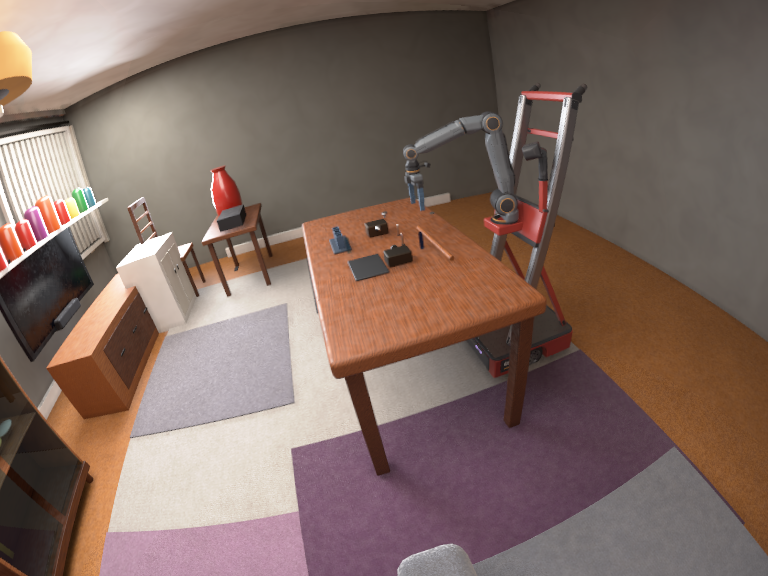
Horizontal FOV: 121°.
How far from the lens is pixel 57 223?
2.449 meters

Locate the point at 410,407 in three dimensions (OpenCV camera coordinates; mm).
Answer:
(149, 670, 1967)

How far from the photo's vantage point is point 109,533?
1279 millimetres

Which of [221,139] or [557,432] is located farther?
[221,139]

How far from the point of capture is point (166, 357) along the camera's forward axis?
2697 millimetres

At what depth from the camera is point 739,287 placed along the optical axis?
184.9cm

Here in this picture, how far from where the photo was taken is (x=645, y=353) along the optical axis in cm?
193.5

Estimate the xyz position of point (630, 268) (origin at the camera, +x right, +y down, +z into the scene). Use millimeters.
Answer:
(2256, -178, 2808)

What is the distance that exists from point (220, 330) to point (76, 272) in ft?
5.871

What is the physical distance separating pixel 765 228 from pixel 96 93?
673.2cm

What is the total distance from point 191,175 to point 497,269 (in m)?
3.995

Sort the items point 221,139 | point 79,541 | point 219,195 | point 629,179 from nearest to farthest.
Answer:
point 79,541 < point 629,179 < point 219,195 < point 221,139

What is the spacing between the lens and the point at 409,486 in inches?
60.00

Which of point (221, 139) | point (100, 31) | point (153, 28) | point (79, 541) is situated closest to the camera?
point (79, 541)

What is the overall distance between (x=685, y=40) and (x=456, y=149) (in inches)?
132.11

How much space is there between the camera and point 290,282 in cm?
354.2

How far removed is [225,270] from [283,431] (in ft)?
9.224

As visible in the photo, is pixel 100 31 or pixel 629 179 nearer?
pixel 100 31

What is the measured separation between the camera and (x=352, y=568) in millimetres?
1195

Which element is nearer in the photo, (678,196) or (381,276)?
(381,276)

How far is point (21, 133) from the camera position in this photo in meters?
2.234

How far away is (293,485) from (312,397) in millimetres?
625

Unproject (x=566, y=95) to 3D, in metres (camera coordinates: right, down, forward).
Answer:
(0.871, -0.919, 1.421)
